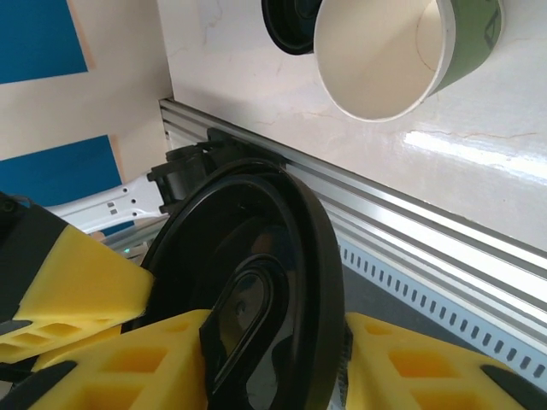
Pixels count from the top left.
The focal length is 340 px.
- Let me know the depth of the lidless olive paper coffee cup at pixel [385, 51].
(a) 10 centimeters (b) 16 centimeters (c) 25 centimeters
- c
- Let me know the depth of the desk at pixel [214, 59].
(a) 52 centimeters (b) 80 centimeters
- a
- Let me know the depth of the point at [503, 226].
(a) 44 centimeters (b) 28 centimeters
- b
